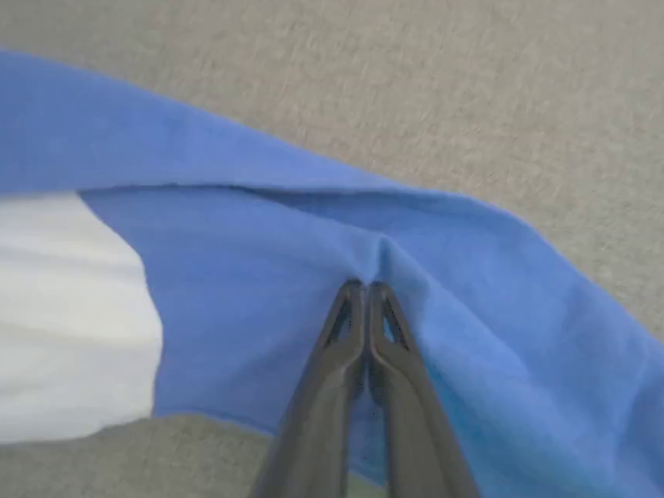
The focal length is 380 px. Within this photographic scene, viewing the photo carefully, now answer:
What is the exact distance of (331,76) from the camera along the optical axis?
0.133 metres

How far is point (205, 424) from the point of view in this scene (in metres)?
0.115

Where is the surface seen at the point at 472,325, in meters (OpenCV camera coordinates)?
(0.044, 0.024, 0.114)

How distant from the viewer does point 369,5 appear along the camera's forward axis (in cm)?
14.3

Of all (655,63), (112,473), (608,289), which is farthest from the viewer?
(655,63)

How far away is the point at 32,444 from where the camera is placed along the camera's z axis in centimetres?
10.1

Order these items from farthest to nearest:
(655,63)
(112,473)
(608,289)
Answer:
(655,63)
(608,289)
(112,473)

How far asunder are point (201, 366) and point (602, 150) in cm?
15.7

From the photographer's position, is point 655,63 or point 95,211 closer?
point 95,211

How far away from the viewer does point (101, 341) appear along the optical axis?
11.4 cm

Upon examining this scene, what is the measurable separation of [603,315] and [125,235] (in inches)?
6.21

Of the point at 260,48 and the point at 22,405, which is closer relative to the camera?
the point at 22,405

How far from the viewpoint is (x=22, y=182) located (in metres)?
0.117

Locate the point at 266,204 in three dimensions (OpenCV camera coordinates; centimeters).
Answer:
(-2.1, -1.4, 12.4)

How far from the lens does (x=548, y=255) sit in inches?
4.84

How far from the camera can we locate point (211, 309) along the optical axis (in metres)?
0.117

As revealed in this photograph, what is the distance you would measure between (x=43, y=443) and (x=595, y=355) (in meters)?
0.163

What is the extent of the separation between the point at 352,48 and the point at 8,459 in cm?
16.3

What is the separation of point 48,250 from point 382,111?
11.6 cm

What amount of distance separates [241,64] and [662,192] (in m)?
0.159

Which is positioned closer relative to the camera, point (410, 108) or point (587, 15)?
point (410, 108)

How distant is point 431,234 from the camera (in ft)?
0.407

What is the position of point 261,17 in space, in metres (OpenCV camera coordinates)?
(-0.025, -0.083, 0.138)
